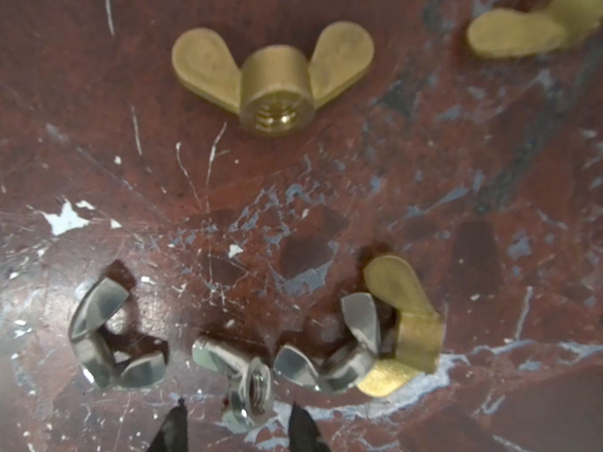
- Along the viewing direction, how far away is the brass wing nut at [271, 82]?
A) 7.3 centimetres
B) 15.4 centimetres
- A)
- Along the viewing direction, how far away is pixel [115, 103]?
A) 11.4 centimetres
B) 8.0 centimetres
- B)
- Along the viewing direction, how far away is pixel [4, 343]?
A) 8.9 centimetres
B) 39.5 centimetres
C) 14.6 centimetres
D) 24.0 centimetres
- A)
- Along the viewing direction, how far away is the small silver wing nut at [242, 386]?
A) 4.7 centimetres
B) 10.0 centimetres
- B)
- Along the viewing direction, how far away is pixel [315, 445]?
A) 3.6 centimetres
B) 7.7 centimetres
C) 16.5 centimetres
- B)
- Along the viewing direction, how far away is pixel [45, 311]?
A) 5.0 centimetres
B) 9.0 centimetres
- B)
